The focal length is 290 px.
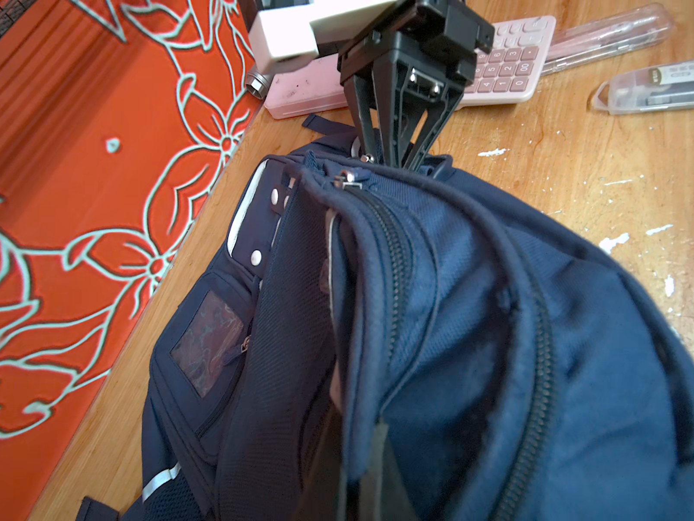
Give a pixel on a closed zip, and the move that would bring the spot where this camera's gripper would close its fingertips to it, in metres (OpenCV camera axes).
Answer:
[399, 252], offset (0.017, -0.050, 0.004)

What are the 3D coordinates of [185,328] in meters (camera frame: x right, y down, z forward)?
(-0.185, 0.073, 0.341)

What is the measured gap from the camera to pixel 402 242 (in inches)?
4.03

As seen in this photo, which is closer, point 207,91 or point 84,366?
point 84,366

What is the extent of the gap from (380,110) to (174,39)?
0.425m

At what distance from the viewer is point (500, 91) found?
31.5cm

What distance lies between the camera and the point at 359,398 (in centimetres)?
7.8

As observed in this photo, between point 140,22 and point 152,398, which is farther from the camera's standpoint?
point 140,22

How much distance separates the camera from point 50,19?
1.067 feet

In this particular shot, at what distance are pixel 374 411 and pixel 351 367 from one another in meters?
0.012

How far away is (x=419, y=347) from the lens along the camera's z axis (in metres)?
0.101

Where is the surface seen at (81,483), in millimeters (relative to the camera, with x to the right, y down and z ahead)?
(-331, 260, 379)

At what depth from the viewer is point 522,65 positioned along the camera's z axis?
31.5 cm

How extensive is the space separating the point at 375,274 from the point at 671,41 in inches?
17.66

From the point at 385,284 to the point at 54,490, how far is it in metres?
0.560

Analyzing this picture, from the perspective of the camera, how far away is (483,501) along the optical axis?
0.083 metres

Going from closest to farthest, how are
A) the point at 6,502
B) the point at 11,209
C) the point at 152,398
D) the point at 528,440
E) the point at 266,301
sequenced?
1. the point at 528,440
2. the point at 266,301
3. the point at 152,398
4. the point at 11,209
5. the point at 6,502

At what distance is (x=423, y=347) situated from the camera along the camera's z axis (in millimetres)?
101
